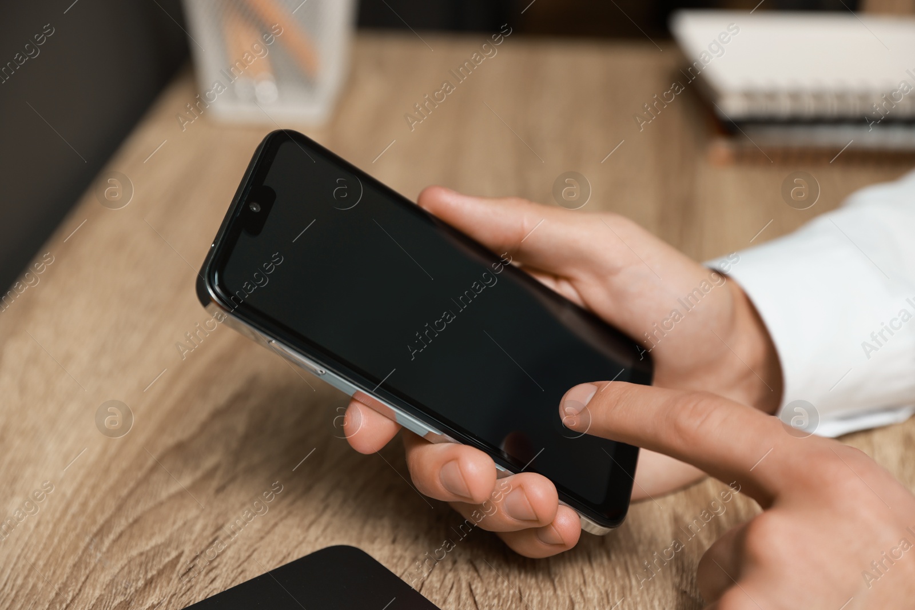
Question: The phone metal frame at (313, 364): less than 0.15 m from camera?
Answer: No.

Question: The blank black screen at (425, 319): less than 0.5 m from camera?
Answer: Yes.

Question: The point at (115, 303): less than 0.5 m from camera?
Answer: Yes.

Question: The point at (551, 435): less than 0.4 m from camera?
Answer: Yes.

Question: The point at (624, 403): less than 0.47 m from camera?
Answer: Yes.

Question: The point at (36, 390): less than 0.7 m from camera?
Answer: Yes.

